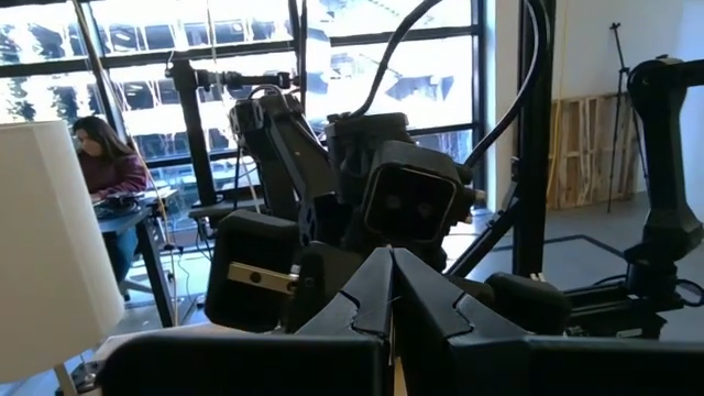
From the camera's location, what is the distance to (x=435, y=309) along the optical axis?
0.221ft

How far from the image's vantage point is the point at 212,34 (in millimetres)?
2750

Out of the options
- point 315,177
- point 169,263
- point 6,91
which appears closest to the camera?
point 315,177

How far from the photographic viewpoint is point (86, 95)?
281.3 centimetres

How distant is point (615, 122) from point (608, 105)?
0.18 metres

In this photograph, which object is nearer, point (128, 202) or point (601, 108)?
point (128, 202)

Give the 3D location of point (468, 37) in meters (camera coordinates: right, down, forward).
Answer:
(0.998, -1.449, 3.131)

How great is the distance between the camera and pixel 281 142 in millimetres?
389

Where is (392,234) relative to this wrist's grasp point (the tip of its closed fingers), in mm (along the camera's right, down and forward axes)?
(11, 0, 96)

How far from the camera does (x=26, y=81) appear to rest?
2.73 meters

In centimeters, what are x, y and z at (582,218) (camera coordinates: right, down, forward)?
(201.8, 14.8, 313.6)

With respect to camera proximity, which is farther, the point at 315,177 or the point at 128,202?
the point at 128,202

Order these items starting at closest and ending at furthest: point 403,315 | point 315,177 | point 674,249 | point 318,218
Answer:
1. point 403,315
2. point 318,218
3. point 315,177
4. point 674,249

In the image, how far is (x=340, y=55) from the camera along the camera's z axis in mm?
3012

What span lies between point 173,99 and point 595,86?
11.894 feet

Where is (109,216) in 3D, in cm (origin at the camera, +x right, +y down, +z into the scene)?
(-122.9, 7.2, 176.3)

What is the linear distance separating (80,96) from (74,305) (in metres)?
3.23

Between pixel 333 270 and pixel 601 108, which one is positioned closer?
pixel 333 270

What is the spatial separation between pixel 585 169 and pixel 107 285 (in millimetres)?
3764

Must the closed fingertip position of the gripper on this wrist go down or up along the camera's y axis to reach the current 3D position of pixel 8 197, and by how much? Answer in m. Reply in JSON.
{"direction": "up", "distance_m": 0.023}

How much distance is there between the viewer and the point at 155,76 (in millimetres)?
2864

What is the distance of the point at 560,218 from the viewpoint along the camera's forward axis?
10.448 ft

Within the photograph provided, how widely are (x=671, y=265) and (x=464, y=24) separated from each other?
304.6cm

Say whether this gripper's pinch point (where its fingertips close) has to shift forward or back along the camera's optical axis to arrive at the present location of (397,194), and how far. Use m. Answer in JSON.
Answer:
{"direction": "forward", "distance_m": 0.085}

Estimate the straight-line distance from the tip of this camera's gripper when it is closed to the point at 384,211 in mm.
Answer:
91

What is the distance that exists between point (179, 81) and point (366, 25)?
2406mm

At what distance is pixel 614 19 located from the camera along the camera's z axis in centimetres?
295.7
